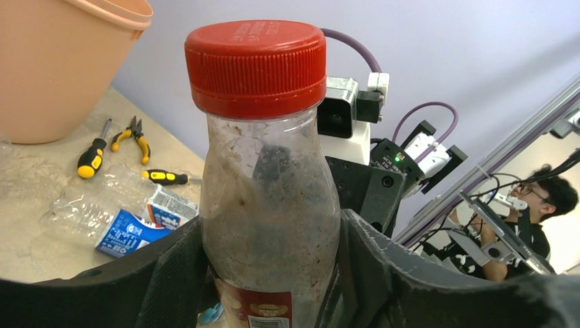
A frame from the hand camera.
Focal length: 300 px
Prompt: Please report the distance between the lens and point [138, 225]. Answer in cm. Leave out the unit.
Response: 38.0

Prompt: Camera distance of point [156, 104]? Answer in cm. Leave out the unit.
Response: 76.1

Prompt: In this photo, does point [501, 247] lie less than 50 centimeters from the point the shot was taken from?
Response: no

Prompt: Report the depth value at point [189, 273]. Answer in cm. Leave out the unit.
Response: 10.7

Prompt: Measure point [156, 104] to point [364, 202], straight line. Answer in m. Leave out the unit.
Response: 0.722

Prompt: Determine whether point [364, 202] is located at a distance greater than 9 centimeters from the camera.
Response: yes

